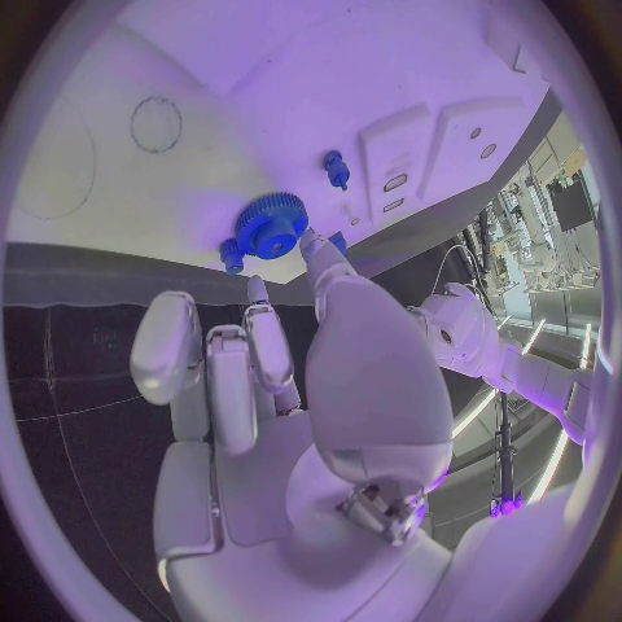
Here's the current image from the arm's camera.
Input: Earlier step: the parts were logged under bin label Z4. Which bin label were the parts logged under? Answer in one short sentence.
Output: The parts were logged under bin label Z4.
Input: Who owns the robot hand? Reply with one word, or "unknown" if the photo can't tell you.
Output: Unknown
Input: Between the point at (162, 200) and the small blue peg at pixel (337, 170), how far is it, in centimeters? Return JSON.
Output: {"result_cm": 10.7}
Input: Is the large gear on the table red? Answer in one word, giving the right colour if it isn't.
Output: Blue
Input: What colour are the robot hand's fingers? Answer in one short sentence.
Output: The robot hand's fingers are white.
